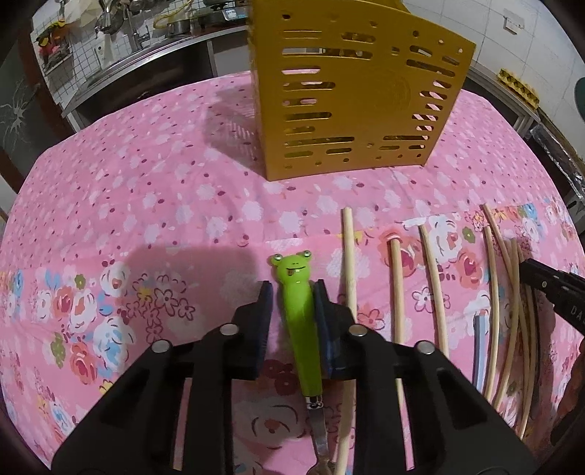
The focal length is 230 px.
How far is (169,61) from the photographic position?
0.60 m

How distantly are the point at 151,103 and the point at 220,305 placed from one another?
0.31 meters

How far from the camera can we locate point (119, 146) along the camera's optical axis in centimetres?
19.6

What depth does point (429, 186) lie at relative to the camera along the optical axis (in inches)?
6.60

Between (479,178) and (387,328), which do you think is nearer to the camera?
(387,328)

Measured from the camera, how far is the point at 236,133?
19.3 cm

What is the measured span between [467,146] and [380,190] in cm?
17.7

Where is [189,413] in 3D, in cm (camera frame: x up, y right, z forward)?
(-4.5, -2.5, 3.8)

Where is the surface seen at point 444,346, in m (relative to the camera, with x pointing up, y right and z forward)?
(-0.071, 0.095, 0.104)

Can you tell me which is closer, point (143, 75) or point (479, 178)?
point (479, 178)

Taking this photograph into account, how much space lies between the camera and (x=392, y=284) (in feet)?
0.42

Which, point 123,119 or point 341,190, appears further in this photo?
point 123,119

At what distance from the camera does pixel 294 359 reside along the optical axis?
10.7 centimetres

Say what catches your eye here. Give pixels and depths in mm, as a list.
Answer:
- yellow holder (351, 95): 113 mm
- pink cloth (146, 190): 161 mm
- spoon (298, 311): 108 mm

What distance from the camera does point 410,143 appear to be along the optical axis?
15.6 centimetres

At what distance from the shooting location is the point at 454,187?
0.554ft

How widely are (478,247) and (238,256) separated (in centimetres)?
18.7

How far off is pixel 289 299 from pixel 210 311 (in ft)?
0.16
